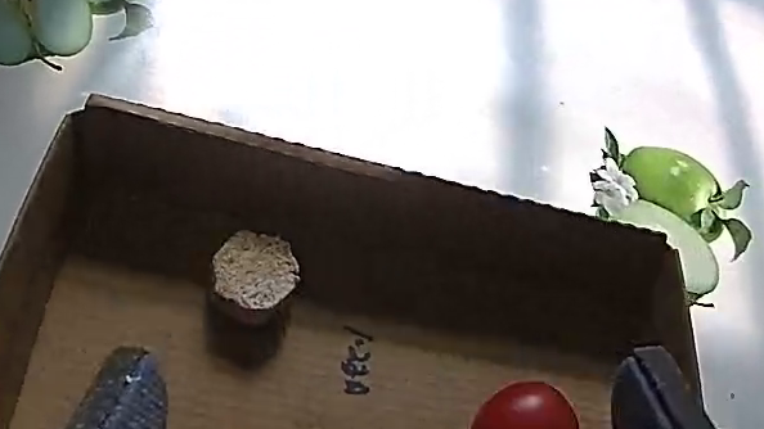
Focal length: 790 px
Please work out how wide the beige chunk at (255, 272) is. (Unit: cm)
2.8 cm
